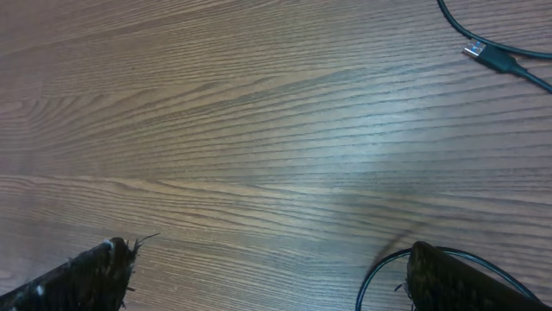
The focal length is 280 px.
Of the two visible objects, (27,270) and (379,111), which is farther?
(27,270)

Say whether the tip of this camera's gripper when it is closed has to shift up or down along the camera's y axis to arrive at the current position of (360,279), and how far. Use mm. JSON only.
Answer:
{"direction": "down", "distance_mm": 88}

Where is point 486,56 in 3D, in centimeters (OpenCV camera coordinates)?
(18.2, -8.3, 23.8)

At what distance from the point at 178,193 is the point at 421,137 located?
27.8 cm

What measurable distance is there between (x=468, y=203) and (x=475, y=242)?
0.034 meters

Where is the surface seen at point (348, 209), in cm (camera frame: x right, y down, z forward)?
(7.4, 5.5, 27.9)

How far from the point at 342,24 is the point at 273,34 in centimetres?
7.5

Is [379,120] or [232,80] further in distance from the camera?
[232,80]

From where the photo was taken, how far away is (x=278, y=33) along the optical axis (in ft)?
1.017

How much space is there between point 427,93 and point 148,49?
0.341 m

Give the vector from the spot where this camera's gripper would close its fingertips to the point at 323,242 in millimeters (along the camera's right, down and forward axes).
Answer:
(51, 55, 192)

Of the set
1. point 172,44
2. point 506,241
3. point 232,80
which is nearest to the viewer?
point 506,241

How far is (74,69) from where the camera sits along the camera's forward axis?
423mm

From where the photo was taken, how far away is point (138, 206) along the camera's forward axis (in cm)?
37.2

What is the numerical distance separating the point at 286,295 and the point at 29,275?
434 mm

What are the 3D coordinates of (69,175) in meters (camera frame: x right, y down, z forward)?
(-0.309, 0.033, 0.420)

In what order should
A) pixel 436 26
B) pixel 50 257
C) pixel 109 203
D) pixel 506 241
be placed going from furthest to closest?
pixel 50 257
pixel 109 203
pixel 436 26
pixel 506 241

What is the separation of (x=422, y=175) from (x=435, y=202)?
26 millimetres

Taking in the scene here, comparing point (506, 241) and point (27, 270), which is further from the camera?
point (27, 270)

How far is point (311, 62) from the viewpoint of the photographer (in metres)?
0.296

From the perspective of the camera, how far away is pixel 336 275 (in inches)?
11.07

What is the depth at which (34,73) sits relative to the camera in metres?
0.457

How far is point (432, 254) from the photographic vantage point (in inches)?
3.25

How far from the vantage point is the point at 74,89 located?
422 mm

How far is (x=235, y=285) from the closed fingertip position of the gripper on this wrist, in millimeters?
257

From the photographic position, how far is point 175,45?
1.176 ft

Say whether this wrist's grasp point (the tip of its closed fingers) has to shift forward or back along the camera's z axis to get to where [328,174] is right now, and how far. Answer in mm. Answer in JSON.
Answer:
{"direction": "forward", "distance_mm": 192}
